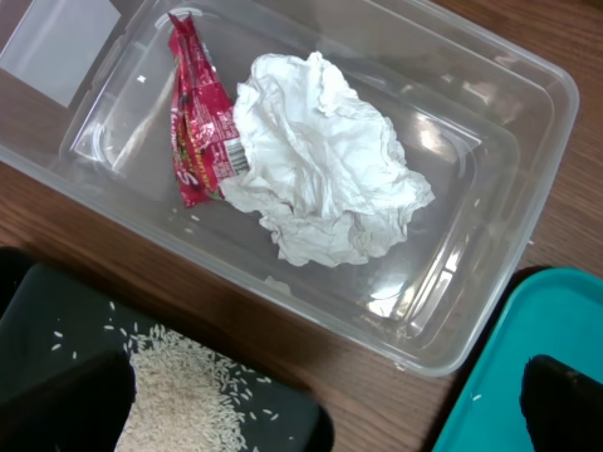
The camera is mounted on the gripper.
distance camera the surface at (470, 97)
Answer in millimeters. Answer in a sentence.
The camera is separated from the surface at (470, 97) by 303 mm.
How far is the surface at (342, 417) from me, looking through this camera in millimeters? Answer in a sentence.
The camera is separated from the surface at (342, 417) by 305 mm.
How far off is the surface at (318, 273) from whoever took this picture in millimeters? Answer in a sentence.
In camera coordinates, the surface at (318, 273) has a depth of 313 mm.
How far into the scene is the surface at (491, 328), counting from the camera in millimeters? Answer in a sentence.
Relative to the camera, the surface at (491, 328) sits at a depth of 300 mm.
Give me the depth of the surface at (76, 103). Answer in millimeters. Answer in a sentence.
The distance between the lens and the surface at (76, 103) is 327 mm.
